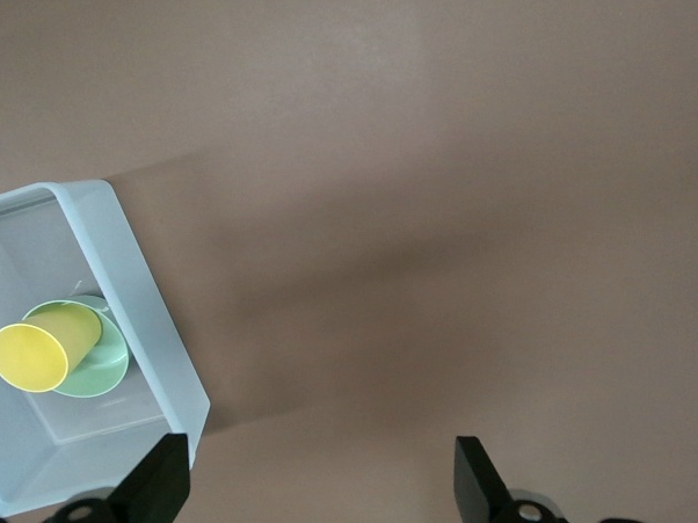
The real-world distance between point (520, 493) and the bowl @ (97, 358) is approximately 566 millimeters.
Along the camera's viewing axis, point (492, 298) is 511 millimeters out.
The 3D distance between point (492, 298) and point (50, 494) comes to 517 millimeters.
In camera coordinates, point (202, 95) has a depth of 444 millimeters.
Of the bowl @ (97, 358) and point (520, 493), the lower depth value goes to the bowl @ (97, 358).
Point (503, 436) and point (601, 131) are 377 millimeters apart.
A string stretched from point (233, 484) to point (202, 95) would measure 483 millimeters.
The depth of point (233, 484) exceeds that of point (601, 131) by 138 millimeters.
